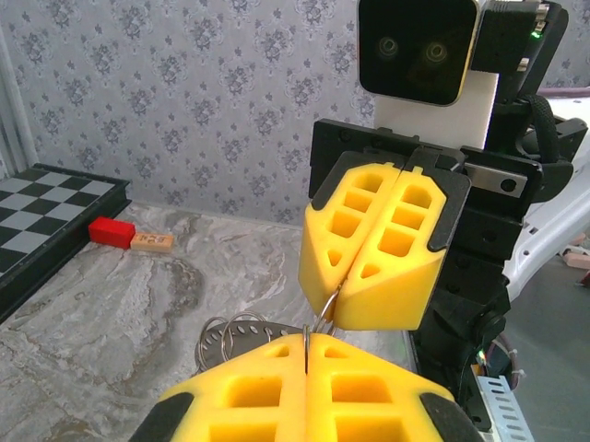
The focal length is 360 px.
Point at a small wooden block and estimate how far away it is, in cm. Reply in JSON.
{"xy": [151, 241], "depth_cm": 56.3}
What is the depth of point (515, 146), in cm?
23.1
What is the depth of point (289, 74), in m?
0.608
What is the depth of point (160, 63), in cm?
61.3
